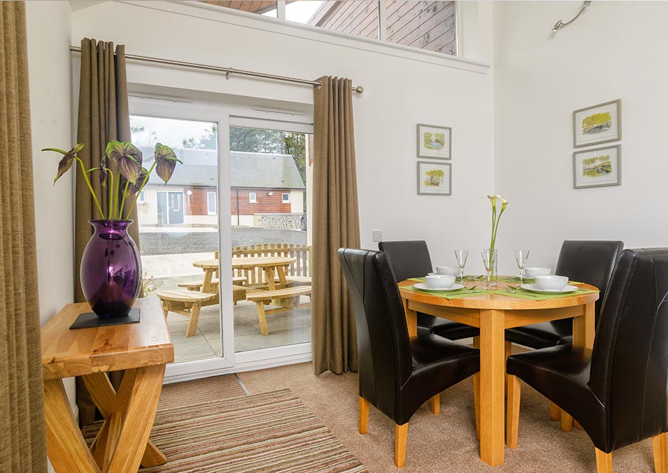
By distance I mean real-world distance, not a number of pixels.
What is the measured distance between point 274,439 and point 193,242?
1.53 meters

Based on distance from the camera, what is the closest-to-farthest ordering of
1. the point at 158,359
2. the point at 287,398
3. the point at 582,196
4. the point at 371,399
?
the point at 158,359, the point at 371,399, the point at 287,398, the point at 582,196

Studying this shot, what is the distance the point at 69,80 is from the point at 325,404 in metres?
2.47

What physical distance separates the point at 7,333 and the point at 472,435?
2061 mm

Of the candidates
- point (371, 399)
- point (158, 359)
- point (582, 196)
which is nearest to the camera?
point (158, 359)

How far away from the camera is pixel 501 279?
2.63 meters

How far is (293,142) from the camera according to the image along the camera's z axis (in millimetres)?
3381

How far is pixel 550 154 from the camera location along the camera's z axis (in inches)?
138

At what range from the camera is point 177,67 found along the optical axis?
2.76 meters

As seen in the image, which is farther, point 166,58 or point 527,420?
point 166,58

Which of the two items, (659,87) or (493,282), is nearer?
(493,282)

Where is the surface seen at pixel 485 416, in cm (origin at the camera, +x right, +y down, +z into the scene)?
(69, 82, 187)

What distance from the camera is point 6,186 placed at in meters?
0.80

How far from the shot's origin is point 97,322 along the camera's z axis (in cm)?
152

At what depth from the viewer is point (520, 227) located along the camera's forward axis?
12.5 feet

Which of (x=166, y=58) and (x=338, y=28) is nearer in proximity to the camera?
(x=166, y=58)

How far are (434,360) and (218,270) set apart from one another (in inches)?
71.8

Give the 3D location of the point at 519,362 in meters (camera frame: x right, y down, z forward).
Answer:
(0.86, 0.59, 1.91)

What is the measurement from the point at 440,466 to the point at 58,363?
1579 millimetres

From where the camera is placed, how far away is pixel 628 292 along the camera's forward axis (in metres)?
1.44

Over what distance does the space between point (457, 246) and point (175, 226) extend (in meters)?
2.46

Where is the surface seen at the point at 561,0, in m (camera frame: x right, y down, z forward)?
(1.86, -1.93, 3.37)

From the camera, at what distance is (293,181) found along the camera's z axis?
339cm
